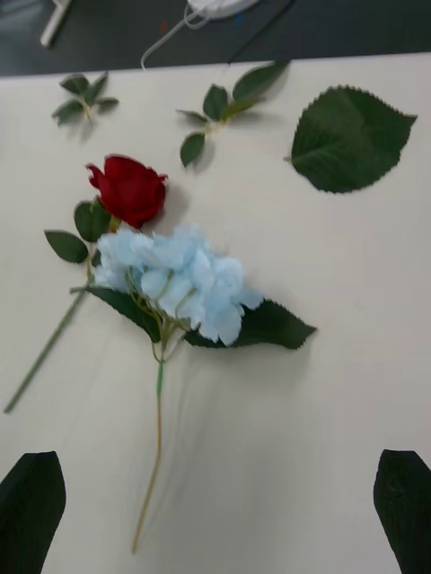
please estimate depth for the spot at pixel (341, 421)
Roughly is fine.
~27 cm
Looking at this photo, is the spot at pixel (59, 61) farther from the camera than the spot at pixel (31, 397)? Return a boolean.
true
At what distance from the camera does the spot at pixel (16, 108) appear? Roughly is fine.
~64 cm
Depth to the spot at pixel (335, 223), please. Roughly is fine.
~31 cm
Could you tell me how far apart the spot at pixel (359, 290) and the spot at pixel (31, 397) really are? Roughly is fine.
~39 cm
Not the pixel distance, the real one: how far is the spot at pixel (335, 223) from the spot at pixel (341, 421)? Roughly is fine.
~16 cm
